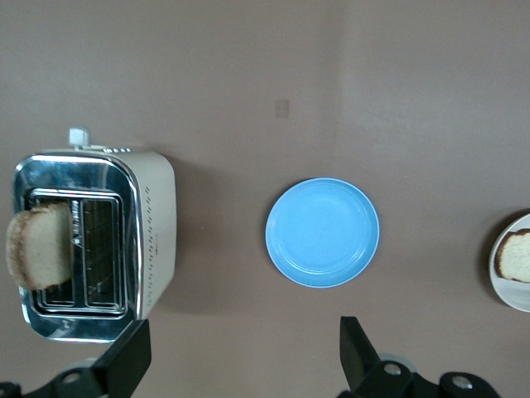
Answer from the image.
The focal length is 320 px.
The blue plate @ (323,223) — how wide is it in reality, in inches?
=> Approximately 7.8 in.
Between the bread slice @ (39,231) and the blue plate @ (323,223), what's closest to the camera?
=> The bread slice sits closer.
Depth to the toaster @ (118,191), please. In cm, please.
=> Around 37.7 cm.
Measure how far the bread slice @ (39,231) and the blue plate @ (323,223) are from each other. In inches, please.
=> approx 16.3 in
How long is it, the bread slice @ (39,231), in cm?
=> It comes to about 9.6 cm.
